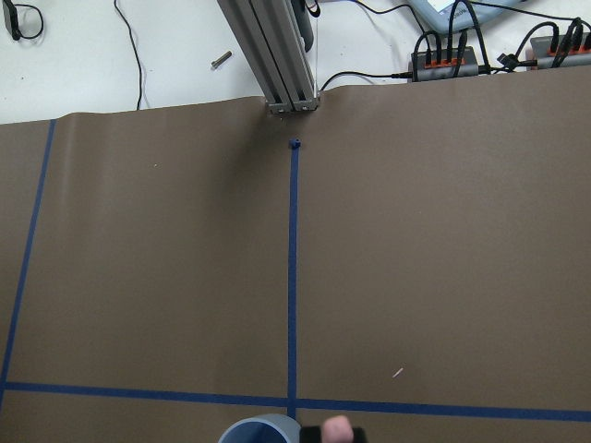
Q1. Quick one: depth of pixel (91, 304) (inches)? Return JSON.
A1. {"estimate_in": 22.8}

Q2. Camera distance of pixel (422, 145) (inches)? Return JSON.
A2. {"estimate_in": 21.2}

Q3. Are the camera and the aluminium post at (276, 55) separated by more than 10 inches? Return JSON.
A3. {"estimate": true}

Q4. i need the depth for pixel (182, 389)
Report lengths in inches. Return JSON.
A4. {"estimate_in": 20.5}

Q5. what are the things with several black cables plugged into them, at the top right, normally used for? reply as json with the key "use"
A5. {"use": "connecting several cables or devices"}

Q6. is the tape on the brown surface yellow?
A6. no, it's blue

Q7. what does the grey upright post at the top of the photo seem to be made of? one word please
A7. metal

